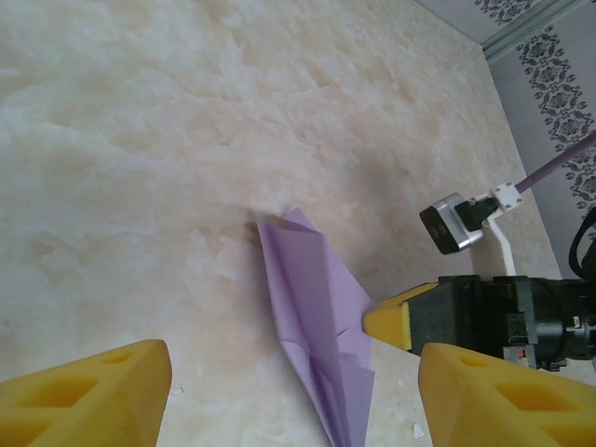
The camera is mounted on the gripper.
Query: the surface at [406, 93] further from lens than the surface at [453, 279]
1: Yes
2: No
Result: 1
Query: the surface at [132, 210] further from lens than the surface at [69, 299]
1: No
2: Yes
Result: 2
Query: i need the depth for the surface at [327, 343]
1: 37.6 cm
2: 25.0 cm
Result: 2
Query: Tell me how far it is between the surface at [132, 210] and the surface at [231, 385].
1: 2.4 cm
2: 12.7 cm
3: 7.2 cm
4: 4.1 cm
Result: 2
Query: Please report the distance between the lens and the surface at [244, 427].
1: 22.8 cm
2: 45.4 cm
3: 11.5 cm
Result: 1
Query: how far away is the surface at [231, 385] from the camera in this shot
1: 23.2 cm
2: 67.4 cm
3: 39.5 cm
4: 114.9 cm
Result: 1
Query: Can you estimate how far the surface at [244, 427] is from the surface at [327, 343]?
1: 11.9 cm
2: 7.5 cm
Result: 2
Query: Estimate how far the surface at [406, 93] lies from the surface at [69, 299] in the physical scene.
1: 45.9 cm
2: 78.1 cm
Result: 1
